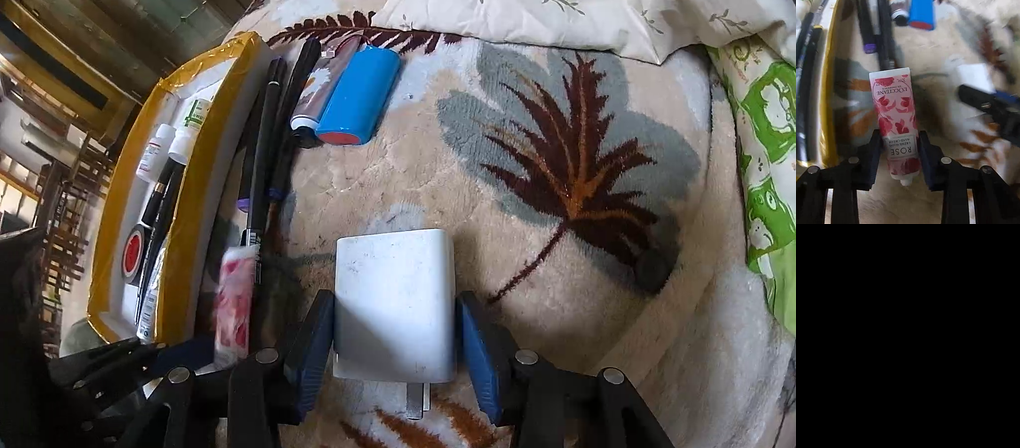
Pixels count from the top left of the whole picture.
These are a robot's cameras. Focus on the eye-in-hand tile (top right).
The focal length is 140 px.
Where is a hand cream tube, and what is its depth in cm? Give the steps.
Position in the image: (896, 116)
Endpoints: (879, 130), (916, 125)
Span in pixels = sqrt((916 - 879)^2 + (130 - 125)^2) = 37 px
Actual span ≈ 3.0 cm
Depth = focal length * actual span / span in pixels = 140 * 3.0 / 37 = 11.4 cm
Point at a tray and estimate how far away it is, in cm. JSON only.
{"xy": [827, 71], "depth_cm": 10.5}
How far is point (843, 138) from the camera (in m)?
0.123
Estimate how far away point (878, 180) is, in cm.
11.7
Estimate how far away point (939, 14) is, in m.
0.185
